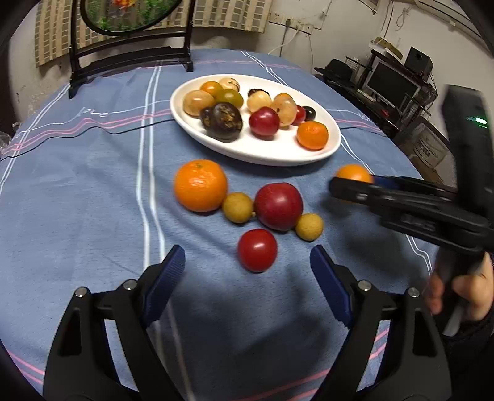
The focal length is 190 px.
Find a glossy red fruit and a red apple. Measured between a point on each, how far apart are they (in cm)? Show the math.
Glossy red fruit: at (258, 247), depth ≈ 12.9 cm
Red apple: at (278, 205), depth ≈ 14.7 cm
Offset across the image ≈ 3.3 cm
Depth offset = 14.7 − 12.9 = 1.8 cm
Total distance = √(offset across the image² + depth offset²) = √(3.3² + 1.8²) = 3.8 cm
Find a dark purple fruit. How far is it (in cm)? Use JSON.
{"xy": [222, 121], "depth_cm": 20.1}
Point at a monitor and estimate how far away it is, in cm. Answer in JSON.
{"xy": [386, 82], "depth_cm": 95.8}
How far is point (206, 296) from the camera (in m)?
0.120
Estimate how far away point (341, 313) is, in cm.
6.6
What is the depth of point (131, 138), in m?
0.209
